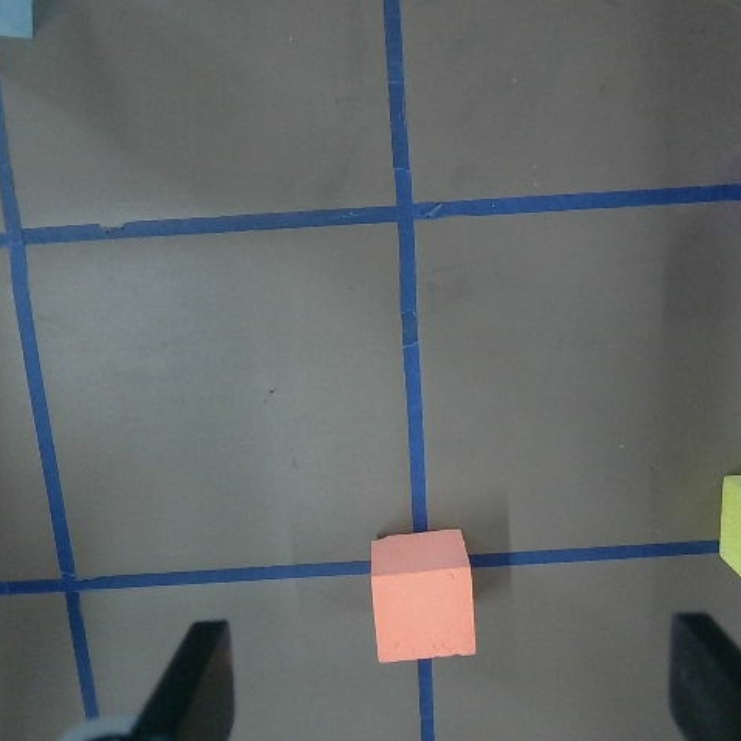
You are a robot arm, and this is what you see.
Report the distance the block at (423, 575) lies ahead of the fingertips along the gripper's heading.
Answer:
Approx. 26.2 centimeters
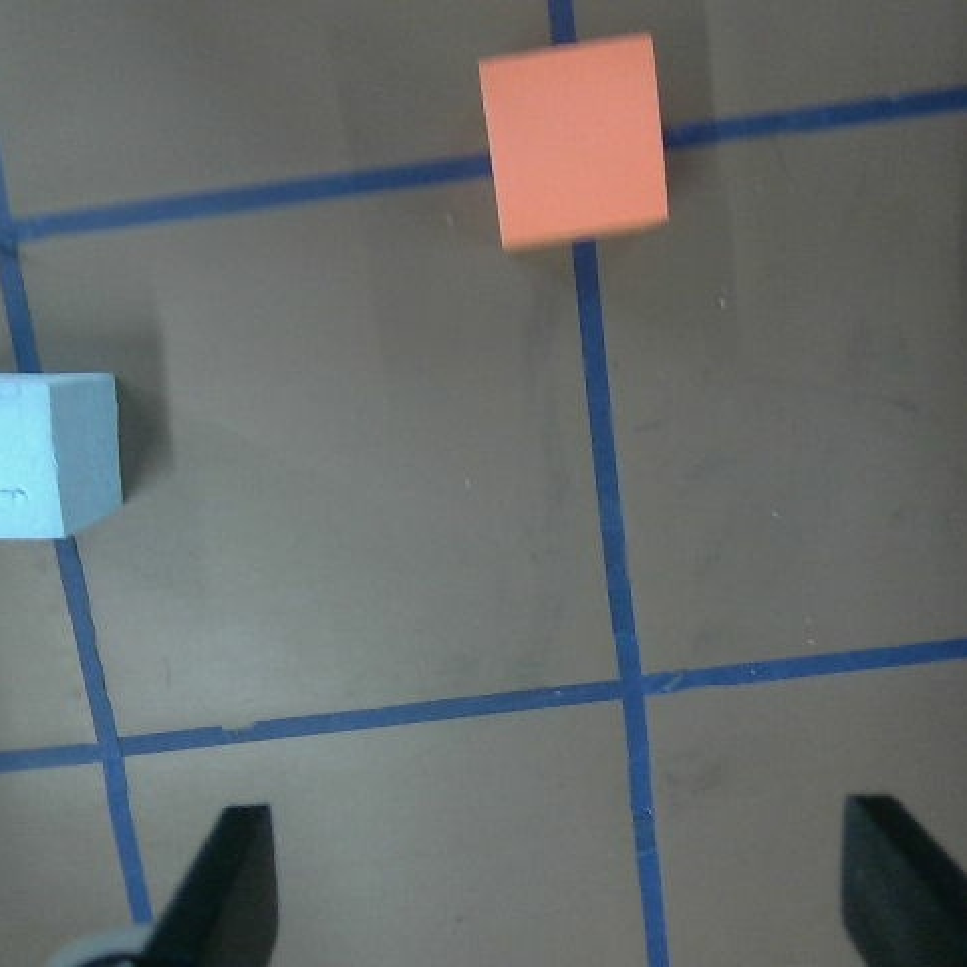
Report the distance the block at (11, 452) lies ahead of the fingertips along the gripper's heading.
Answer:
Approx. 19.2 centimeters
